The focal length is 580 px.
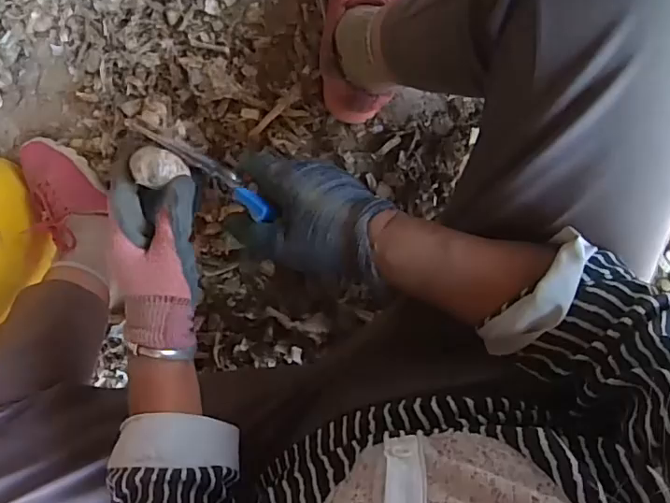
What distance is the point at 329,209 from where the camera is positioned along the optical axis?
0.423 meters

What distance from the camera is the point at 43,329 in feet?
1.898

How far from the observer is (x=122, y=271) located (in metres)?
0.416

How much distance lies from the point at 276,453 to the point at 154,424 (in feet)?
0.332

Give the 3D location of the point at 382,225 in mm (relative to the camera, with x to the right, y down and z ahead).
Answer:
(35, -18, 414)

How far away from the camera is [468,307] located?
0.404 meters

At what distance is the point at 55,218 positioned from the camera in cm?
66.8

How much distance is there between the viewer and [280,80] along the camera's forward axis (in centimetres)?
70.3

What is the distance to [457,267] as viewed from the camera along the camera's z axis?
0.399 meters

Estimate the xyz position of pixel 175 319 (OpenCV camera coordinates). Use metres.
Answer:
(-0.121, 0.052, 0.422)

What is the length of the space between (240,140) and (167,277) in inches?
13.08

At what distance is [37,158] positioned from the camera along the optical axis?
685 millimetres

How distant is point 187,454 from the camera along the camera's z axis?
1.335 feet

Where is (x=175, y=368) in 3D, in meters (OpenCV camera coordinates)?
(-0.123, 0.092, 0.431)
